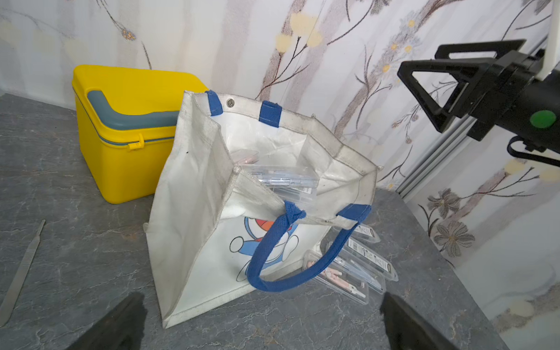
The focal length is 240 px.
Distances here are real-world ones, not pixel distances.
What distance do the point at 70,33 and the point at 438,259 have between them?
0.99m

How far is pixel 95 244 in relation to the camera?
311 millimetres

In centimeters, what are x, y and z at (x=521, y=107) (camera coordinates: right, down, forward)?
(21.0, -5.6, 22.0)

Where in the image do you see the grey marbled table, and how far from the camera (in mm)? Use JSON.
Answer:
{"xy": [30, 181], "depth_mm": 322}

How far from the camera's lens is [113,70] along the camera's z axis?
0.35 meters

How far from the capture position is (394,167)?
0.86m

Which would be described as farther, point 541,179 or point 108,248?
point 541,179

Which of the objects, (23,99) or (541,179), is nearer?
(23,99)

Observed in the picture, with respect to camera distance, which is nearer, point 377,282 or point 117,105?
point 117,105

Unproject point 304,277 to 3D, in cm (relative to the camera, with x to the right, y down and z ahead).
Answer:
(3.5, 14.5, 36.2)

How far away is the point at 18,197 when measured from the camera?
30.2cm

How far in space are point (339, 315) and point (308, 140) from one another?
0.948 ft

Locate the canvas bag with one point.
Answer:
(190, 218)

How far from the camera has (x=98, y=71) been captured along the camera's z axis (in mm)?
329

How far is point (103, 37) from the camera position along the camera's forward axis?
42.1 centimetres

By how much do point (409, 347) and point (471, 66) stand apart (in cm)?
22.5

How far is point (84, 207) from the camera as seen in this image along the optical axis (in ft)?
1.10

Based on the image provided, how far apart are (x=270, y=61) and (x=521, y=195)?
71.3cm

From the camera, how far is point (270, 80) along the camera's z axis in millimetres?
561
